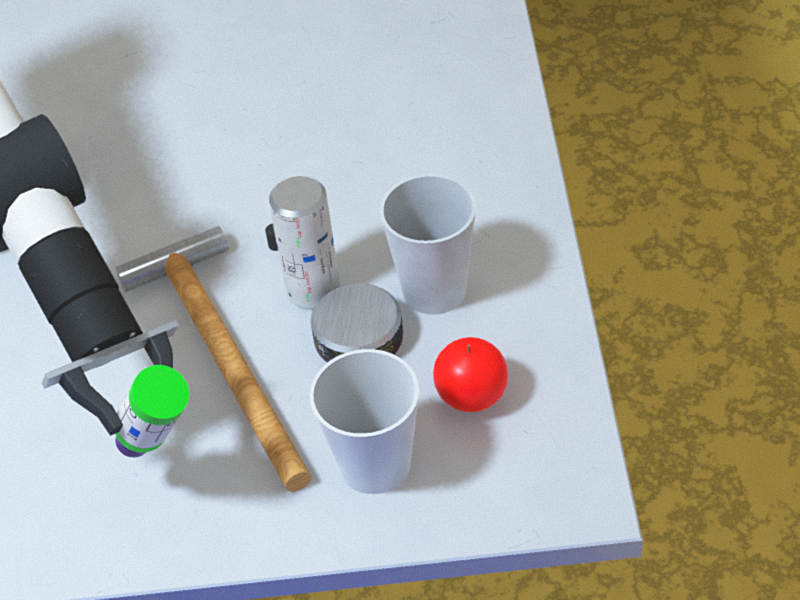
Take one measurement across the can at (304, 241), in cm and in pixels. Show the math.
Real size ≈ 5.1 cm
Endpoints: (278, 246), (332, 236)
Size in the image = √((332 − 278)² + (246 − 236)²) = 55 px
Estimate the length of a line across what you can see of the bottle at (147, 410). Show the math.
Real size ≈ 4.4 cm
Endpoints: (124, 398), (173, 425)
Size in the image = √((173 − 124)² + (425 − 398)²) = 56 px
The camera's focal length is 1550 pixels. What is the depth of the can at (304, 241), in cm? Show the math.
Depth = focal length × real size / size in the image = 1550 × 5.1 / 55 = 143.7 cm
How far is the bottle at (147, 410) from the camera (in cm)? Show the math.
Depth = focal length × real size / size in the image = 1550 × 4.4 / 56 = 121.8 cm
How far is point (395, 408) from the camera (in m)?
1.352
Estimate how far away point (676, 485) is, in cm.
224.6
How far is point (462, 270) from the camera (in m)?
1.441
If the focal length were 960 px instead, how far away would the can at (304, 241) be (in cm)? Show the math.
Depth = focal length × real size / size in the image = 960 × 5.1 / 55 = 89.0 cm
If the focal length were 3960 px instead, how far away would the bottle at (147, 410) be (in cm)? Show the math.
Depth = focal length × real size / size in the image = 3960 × 4.4 / 56 = 311.1 cm
